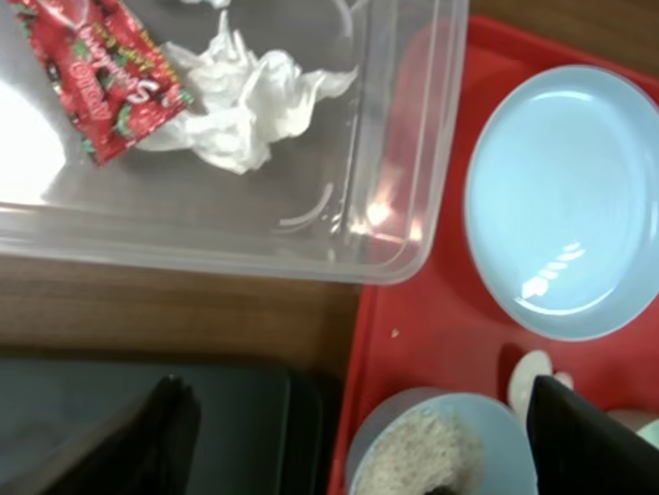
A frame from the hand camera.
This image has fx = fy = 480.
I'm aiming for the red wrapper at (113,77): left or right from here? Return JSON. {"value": "left"}
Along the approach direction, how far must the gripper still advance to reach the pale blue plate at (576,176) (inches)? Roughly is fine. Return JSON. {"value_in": 10}
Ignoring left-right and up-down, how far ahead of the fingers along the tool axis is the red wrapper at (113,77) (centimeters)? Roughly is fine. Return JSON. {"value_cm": 16}
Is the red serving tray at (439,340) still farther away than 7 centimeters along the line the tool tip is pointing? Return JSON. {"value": true}
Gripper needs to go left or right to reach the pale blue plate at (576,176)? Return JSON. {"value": "right"}
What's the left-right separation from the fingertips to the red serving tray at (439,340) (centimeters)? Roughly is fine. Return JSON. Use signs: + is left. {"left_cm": -5}
